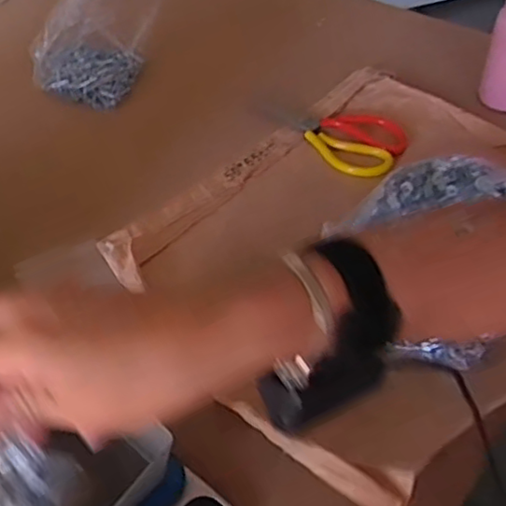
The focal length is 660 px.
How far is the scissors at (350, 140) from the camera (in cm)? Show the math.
Edge pixels: (259, 115), (404, 129)
Actual size across the line of sight ≈ 19.5 cm
Size in pixels = √((404 - 259)² + (129 - 115)²) = 146 px
Distance = focal length · actual size / size in pixels = 660 · 19.5 / 146 = 88.2 cm
